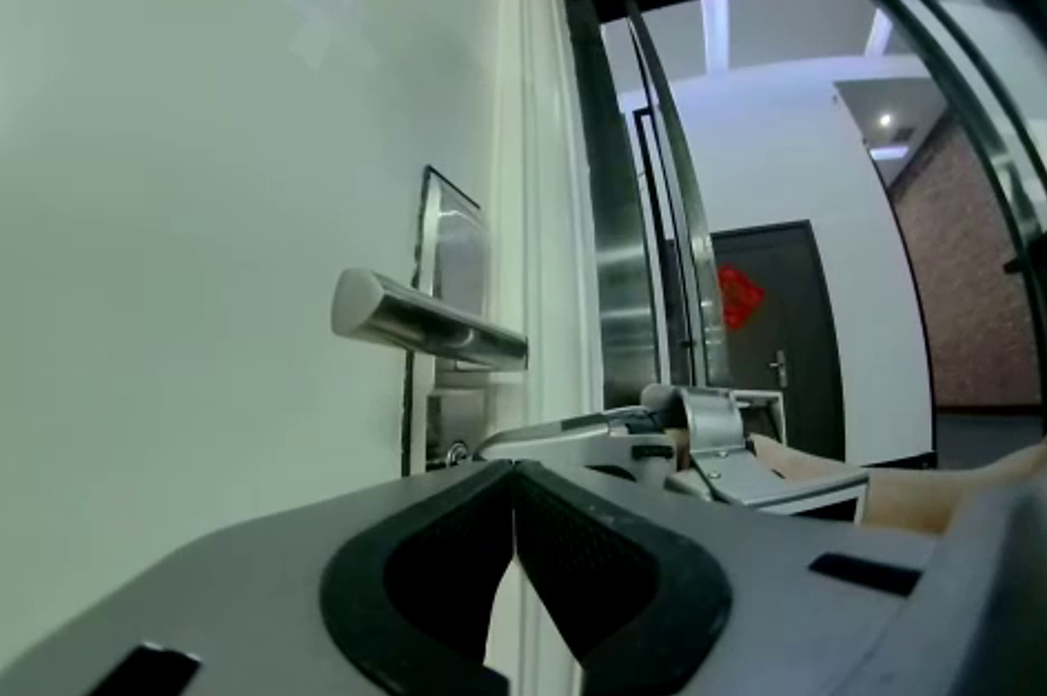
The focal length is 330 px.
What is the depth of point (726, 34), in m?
2.722
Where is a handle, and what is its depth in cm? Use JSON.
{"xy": [373, 306], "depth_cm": 9.2}
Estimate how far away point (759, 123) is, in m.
2.699
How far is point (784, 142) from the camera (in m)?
2.607
